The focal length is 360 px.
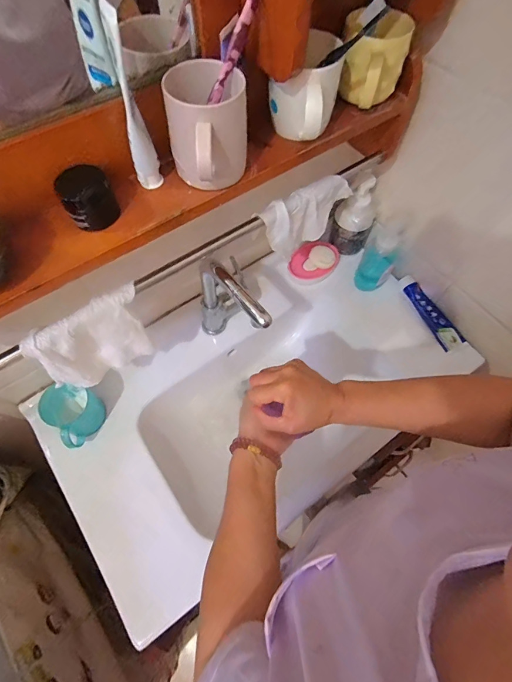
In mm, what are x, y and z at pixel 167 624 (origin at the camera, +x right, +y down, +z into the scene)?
(-136, 435, 554)

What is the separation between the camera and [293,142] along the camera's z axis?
48.0 cm

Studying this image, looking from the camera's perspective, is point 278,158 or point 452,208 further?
point 452,208

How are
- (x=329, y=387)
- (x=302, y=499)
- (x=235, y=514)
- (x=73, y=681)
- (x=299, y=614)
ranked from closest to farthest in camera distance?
1. (x=299, y=614)
2. (x=235, y=514)
3. (x=329, y=387)
4. (x=73, y=681)
5. (x=302, y=499)

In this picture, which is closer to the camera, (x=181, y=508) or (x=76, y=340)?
(x=76, y=340)

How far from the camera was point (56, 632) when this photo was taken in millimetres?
569

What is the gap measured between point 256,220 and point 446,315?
481mm

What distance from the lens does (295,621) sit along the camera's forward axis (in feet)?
0.80

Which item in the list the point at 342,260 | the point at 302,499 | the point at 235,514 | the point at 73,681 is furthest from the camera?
the point at 342,260

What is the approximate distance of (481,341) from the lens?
0.74 m

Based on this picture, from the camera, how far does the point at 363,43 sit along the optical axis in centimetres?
43.3

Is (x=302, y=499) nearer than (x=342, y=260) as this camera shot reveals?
Yes

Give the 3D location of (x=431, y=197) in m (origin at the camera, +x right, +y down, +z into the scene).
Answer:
(0.315, -0.258, 0.649)

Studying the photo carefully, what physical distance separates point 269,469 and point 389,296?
521mm

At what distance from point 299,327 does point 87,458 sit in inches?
20.08

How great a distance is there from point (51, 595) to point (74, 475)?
196 millimetres

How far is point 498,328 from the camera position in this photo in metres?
0.70

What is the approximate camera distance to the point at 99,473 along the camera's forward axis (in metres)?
0.65

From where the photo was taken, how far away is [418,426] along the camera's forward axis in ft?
1.42

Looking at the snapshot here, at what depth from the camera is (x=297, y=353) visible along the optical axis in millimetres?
870

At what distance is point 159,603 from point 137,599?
0.112 feet

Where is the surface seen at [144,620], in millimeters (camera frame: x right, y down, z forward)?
(-170, 424, 548)

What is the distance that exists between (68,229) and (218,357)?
1.395ft
